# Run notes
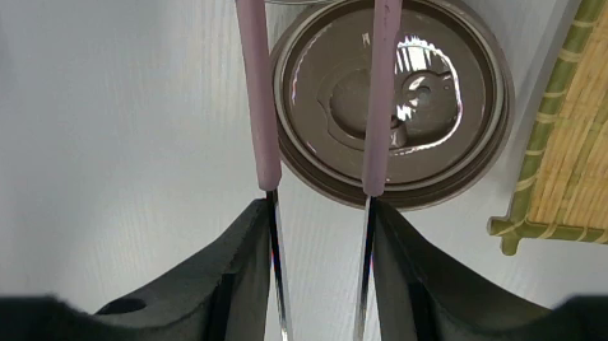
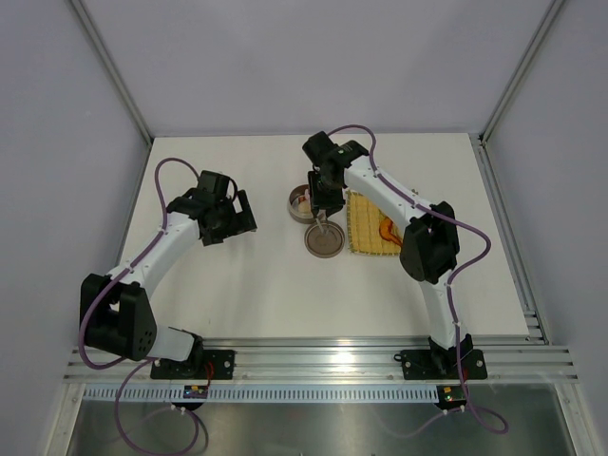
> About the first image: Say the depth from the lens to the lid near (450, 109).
~23.9 cm
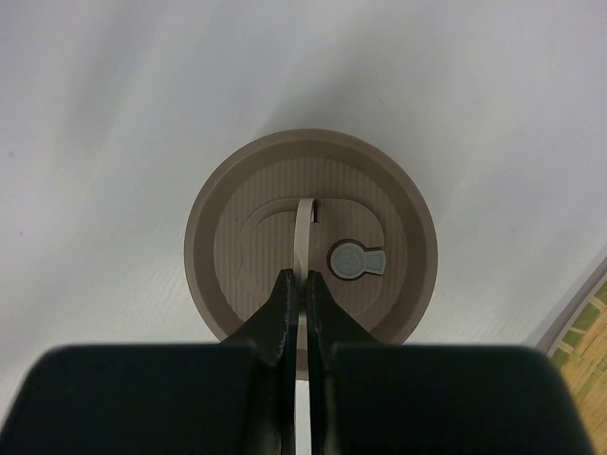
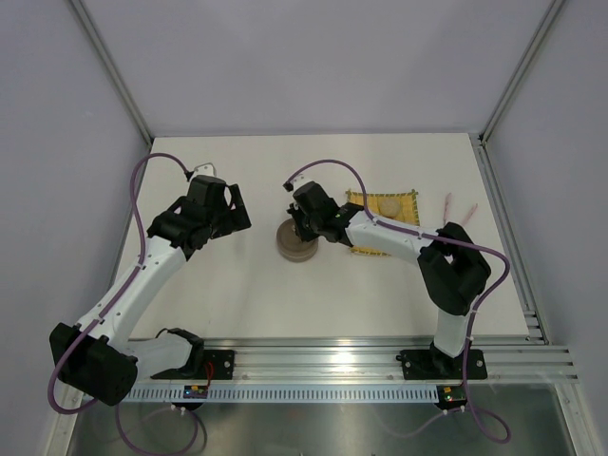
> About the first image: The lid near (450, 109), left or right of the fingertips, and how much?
6.1 cm to the right
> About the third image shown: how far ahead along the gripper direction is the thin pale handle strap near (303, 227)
~1.3 cm
